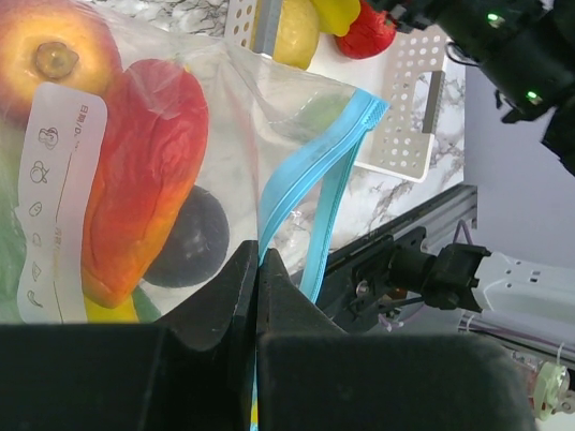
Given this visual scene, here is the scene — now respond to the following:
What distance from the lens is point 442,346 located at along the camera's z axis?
34 millimetres

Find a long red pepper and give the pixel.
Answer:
(145, 182)

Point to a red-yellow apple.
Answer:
(35, 49)

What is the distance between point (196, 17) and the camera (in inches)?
14.39

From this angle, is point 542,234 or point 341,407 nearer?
point 341,407

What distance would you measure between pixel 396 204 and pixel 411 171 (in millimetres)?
126

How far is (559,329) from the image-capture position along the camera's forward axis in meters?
0.813

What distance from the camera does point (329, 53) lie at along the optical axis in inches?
19.24

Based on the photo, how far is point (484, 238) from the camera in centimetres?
87.5

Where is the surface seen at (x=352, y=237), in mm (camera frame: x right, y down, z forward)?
(90, 30, 589)

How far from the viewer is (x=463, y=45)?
307mm

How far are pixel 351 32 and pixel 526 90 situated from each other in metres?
0.227

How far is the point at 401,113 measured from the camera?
55.7 centimetres

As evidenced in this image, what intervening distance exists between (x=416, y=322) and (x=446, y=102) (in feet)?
1.281

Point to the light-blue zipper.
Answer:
(307, 187)

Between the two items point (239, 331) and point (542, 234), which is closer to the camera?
point (239, 331)

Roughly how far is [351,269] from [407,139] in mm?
191

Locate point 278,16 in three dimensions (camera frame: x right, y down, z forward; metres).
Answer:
(-0.007, -0.157, 0.326)

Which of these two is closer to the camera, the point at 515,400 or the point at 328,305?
the point at 515,400

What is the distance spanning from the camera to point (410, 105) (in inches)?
21.64
